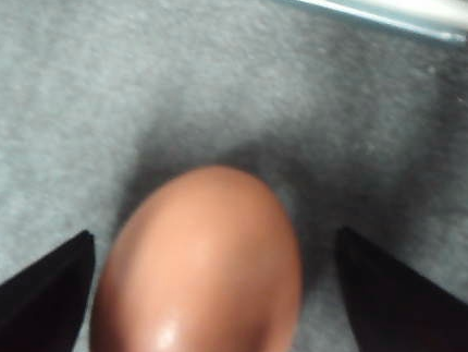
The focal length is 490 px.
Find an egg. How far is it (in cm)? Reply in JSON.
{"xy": [198, 298], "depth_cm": 9.1}
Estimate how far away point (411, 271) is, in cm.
9.6
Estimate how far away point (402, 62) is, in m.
0.129
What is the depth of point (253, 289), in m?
0.094
